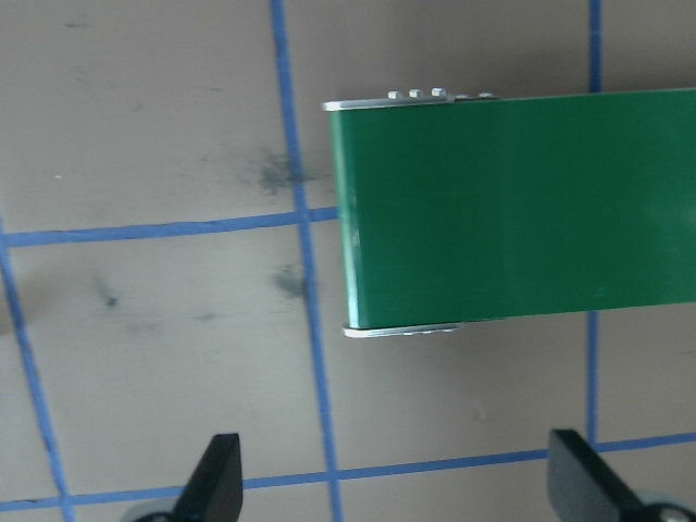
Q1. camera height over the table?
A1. About 40.5 centimeters

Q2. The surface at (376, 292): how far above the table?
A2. About 6.9 centimeters

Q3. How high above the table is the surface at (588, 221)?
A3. About 6.5 centimeters

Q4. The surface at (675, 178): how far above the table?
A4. About 6.4 centimeters

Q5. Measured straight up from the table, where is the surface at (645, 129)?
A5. About 6.4 centimeters

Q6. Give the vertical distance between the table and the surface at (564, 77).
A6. About 0.0 centimeters

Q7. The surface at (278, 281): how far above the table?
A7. About 0.0 centimeters

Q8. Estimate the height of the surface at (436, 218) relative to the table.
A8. About 6.7 centimeters

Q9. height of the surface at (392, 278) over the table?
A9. About 6.8 centimeters

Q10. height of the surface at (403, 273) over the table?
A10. About 6.8 centimeters

